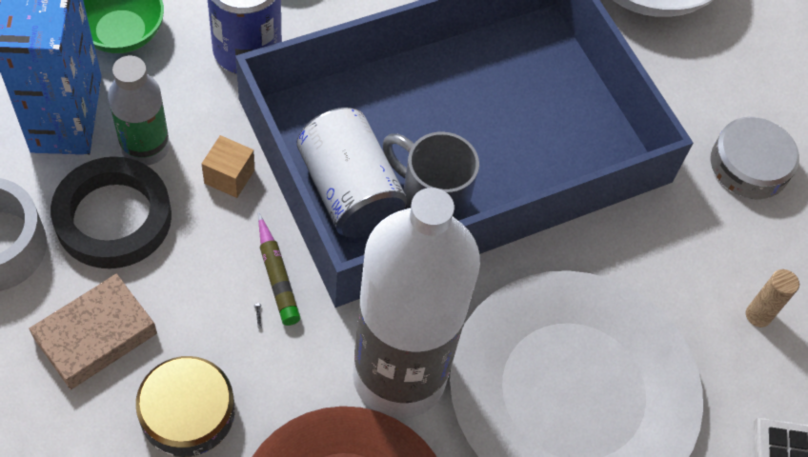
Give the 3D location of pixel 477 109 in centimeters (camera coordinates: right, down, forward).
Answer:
(7.8, -12.6, 124.3)

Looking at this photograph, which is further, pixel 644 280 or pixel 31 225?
pixel 644 280

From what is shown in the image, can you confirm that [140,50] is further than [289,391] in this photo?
Yes

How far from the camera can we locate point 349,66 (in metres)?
1.250

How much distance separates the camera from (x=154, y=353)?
1084mm

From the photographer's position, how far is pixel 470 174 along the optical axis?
1.142 m

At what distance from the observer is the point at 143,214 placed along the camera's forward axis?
1.154 meters

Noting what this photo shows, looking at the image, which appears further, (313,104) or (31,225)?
(313,104)

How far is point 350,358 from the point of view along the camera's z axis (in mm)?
1097

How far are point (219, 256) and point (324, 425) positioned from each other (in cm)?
20.3

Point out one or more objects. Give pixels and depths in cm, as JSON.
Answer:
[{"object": "bottle", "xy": [413, 306], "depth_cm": 86.7}, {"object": "cylinder", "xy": [772, 298], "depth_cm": 109.6}]

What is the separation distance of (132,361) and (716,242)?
586mm

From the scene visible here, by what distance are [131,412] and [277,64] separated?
378 mm

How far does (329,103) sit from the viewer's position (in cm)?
123.2

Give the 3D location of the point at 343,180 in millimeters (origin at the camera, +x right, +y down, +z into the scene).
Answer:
(-57, -45, 1107)

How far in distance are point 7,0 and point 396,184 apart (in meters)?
0.391

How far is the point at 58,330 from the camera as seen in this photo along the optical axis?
3.480ft

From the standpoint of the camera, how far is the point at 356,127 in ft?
3.725
